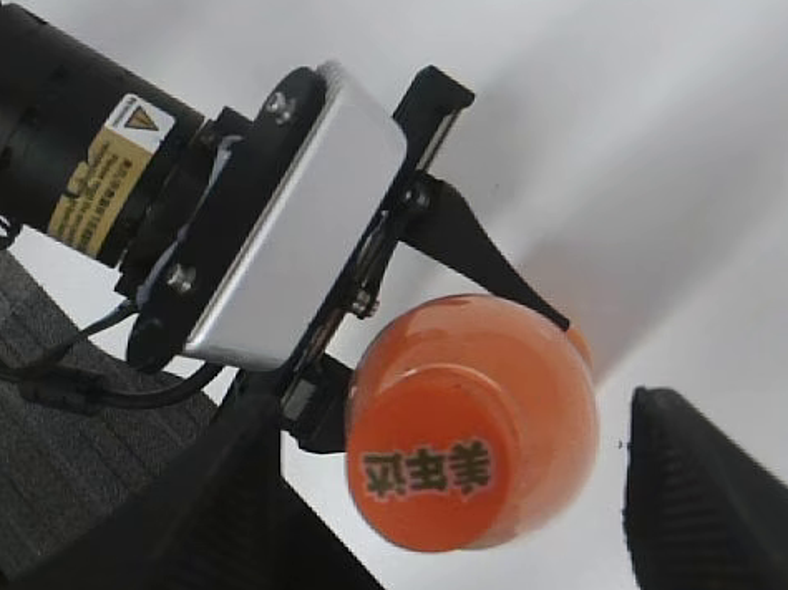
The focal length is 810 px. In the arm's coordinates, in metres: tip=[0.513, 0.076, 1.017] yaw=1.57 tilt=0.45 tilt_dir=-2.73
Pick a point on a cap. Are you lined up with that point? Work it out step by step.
Cap: pixel (428, 474)
Going straight down, the gripper lands at: (471, 437)
Error right in the picture ≈ -0.007 m
Error up in the picture ≈ -0.006 m
Picture right, in the arm's axes = (cos(yaw), sin(yaw)) = (cos(1.57), sin(1.57)) = (0.001, 1.000)
Picture up, in the arm's axes = (-sin(yaw), cos(yaw)) = (-1.000, 0.001)
Move = error right * picture right + error up * picture up = -0.007 * (0.001, 1.000) + (-0.006) * (-1.000, 0.001) = (0.006, -0.007) m
Target = tip + move = (0.513, 0.076) + (0.006, -0.007) = (0.519, 0.069) m
Distance to move = sqrt(0.006^2 + (-0.007)^2) = 0.009 m
Lined up (within 0.02 m)? 0.009 < 0.02, so yes
